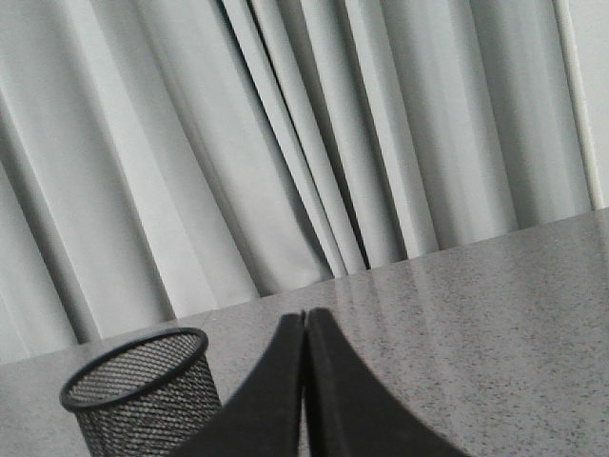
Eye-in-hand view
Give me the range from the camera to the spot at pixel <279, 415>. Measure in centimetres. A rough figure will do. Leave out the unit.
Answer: 7
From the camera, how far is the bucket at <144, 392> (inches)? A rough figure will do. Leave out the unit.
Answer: 10
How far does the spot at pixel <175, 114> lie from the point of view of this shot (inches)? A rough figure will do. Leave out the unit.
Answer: 26
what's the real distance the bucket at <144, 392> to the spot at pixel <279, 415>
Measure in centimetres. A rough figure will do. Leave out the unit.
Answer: 21
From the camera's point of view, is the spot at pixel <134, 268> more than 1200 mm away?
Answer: No.
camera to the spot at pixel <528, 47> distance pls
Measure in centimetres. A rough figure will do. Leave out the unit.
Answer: 67
